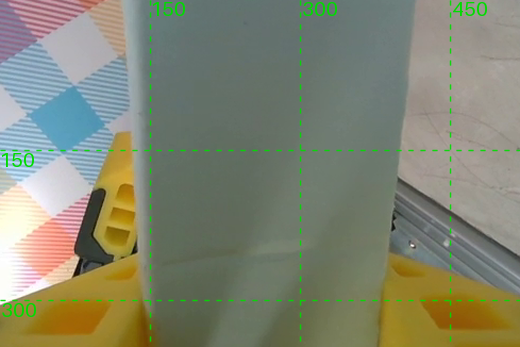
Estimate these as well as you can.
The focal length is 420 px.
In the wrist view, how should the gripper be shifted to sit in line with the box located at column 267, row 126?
right 0.0 centimetres, up 4.2 centimetres

